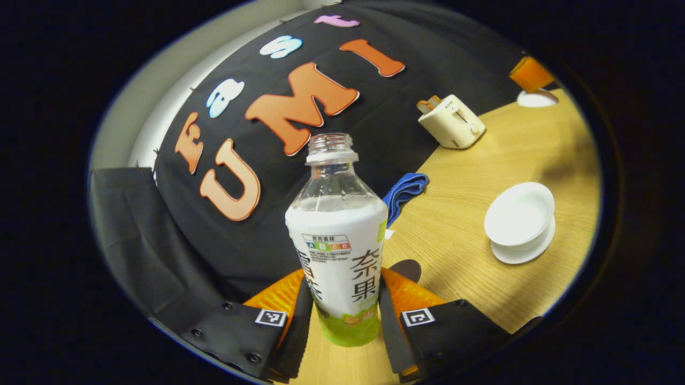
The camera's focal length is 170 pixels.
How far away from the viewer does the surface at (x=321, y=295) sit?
It's about 0.094 meters away.

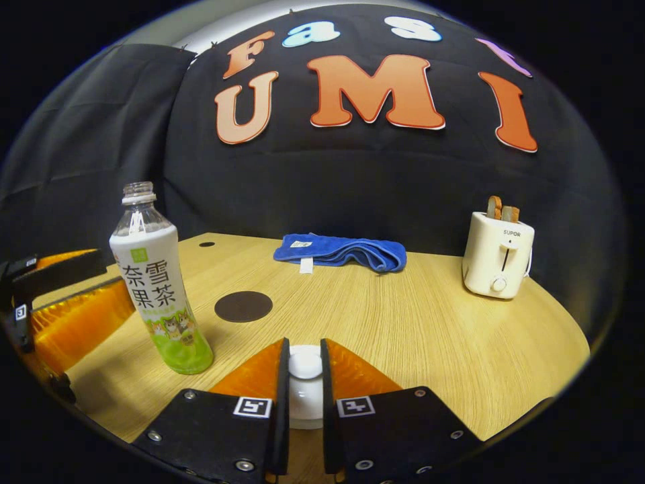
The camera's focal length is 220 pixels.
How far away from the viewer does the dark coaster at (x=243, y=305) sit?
It's about 0.307 meters away.

